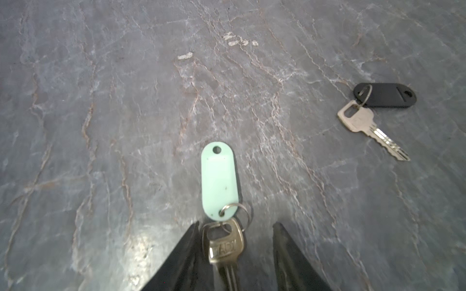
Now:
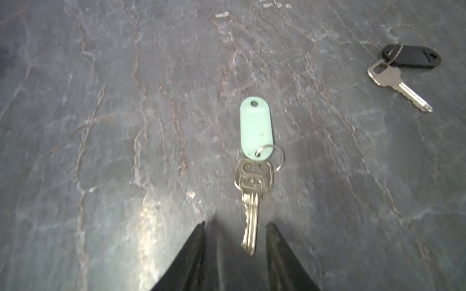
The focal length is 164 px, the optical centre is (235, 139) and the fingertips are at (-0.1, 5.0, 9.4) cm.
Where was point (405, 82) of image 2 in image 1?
[379, 126]
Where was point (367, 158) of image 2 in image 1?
[338, 223]
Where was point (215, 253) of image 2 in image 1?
out of view
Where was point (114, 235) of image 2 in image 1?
out of view
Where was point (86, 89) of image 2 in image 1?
[31, 150]
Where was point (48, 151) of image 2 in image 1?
out of view
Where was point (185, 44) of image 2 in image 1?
[144, 91]
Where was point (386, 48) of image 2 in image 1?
[357, 86]
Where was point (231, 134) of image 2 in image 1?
[185, 199]
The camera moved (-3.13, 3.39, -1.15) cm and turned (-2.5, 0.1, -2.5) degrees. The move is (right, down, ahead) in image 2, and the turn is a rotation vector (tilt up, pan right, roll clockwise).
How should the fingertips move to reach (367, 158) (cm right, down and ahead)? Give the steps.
Same point in image 1: (338, 223)
Lens distortion: small
With the camera's turn undone = (338, 223) rotated by (2.5, -0.1, 2.5) degrees = (332, 218)
Shift in y = 218 - 158 = 60 px
Pixels from centre = 218 - 139 = 79 px
Depth = (focal length · move down - pixels from centre · move ahead) / shift = (164 · 3.39 - 79 · (-1.15)) / 60 = (555.96 - (-90.85)) / 60 = 646.81 / 60 = 10.8 cm
Right of the camera = (x - centre x) · depth / focal length = (367 - 235) · 10.8 / 164 = 8.7 cm
Down from the camera = (y - centre y) · depth / focal length = (158 - 139) · 10.8 / 164 = 1.3 cm
From the fingertips = (right, down, depth) - fingertips = (8.7, 1.3, 10.8) - (-0.1, 5.0, 9.4) = (8.8, -3.7, 1.4) cm
Is that point where the fingertips would close? no
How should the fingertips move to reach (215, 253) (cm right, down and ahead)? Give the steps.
Same point in image 1: out of view, so can't triangulate
Depth ≈ 9.6 cm
Right of the camera ≈ -1.2 cm
Down from the camera ≈ 6.2 cm
From the fingertips = (right, down, depth) - fingertips = (-1.2, 6.2, 9.6) - (-0.1, 5.0, 9.4) = (-1.1, 1.2, 0.2) cm
Is that point where the fingertips would close? maybe
